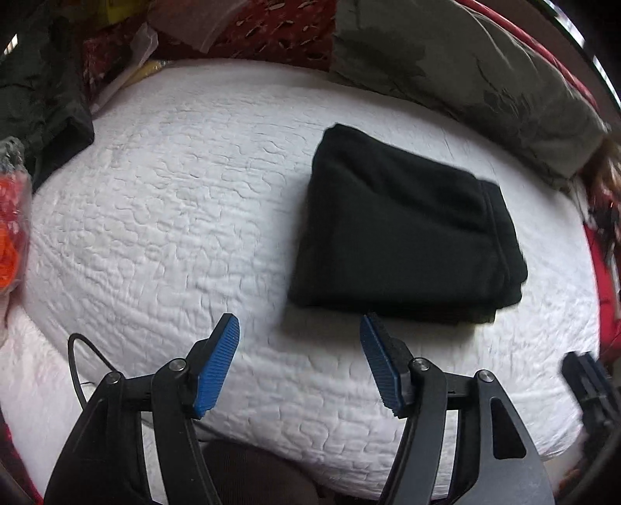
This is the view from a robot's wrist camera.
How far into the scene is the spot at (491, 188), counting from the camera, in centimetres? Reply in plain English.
The spot at (491, 188) sits about 16.5 cm away.
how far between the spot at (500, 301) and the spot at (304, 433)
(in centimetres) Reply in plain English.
They're about 18.1 cm apart.
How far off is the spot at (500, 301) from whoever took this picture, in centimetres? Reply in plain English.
About 14.0 cm.
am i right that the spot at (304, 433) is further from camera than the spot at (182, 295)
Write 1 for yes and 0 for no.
0
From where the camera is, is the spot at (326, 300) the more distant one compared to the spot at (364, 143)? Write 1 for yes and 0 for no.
0
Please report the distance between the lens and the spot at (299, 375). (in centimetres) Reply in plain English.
That's 15.6 cm.
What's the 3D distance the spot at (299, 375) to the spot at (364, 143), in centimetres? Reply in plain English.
About 18.9 cm, straight-line.
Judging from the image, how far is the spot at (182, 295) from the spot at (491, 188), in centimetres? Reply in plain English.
Around 28.8 cm.
